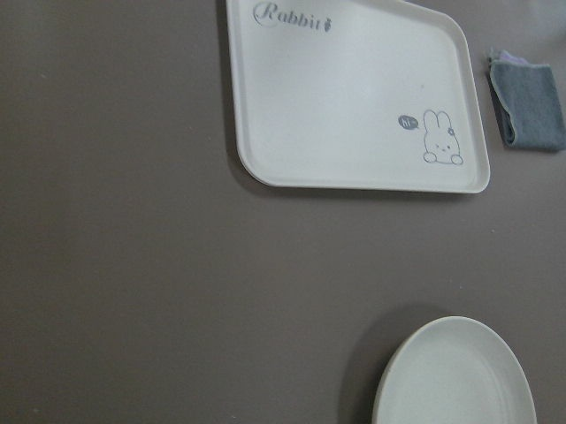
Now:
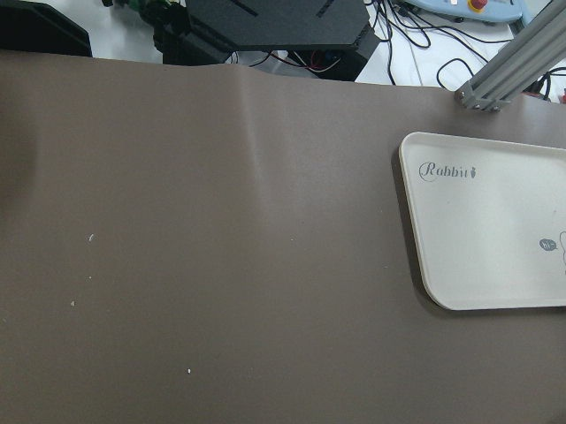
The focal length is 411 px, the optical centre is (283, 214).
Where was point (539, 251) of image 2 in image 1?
[396, 128]
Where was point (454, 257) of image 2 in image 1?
[285, 124]
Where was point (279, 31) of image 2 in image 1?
out of view
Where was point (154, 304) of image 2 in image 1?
out of view
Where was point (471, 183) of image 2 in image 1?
[323, 37]
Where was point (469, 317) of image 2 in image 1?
[295, 196]
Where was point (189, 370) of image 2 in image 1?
out of view
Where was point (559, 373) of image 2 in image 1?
[396, 263]
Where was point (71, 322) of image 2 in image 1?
out of view
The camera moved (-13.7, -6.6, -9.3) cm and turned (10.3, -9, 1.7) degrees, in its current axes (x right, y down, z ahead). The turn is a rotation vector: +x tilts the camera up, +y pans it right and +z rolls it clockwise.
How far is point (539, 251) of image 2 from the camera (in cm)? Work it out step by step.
Match in image 1: (396, 128)
Lens distortion: small
Without the rotation = (396, 128) rotated by (-10.3, 9, -1.7) degrees = (464, 196)
Parallax in x = 464 − 539 = -75 px
Pixels from centre = 464 − 283 = 181 px
Depth = (focal length × move right − pixels from centre × move ahead) / parallax = (411 × (-13.7) − 181 × (-9.3)) / (-75) = (-5630.7 − (-1683.3)) / (-75) = -3947.4 / (-75) = 52.6 cm
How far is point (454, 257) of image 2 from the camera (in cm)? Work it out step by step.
Match in image 1: (285, 124)
Lens distortion: small
Without the rotation = (285, 124) rotated by (-10.3, 9, -1.7) degrees = (348, 198)
Parallax in x = 348 − 454 = -106 px
Pixels from centre = 348 − 283 = 65 px
Depth = (focal length × move right − pixels from centre × move ahead) / parallax = (411 × (-13.7) − 65 × (-9.3)) / (-106) = (-5630.7 − (-604.5)) / (-106) = -5026.2 / (-106) = 47.4 cm
